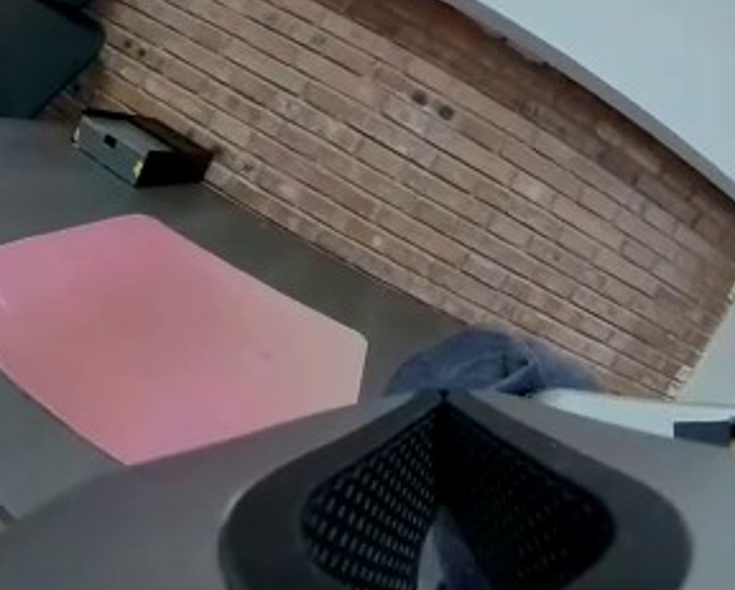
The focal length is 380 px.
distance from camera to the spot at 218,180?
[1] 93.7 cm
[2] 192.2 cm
1

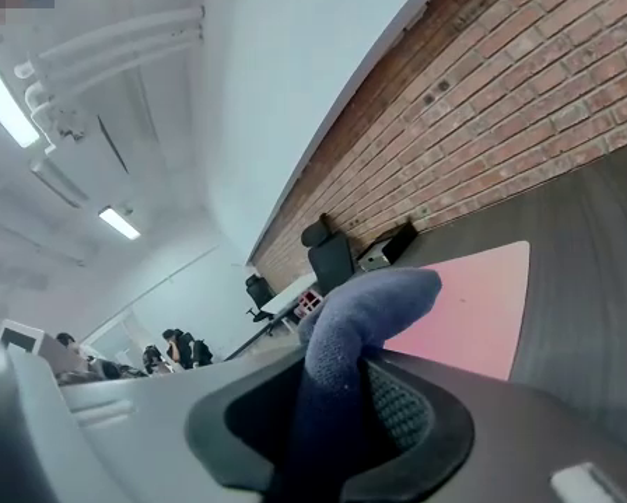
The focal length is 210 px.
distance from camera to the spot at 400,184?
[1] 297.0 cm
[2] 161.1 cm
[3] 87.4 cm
3

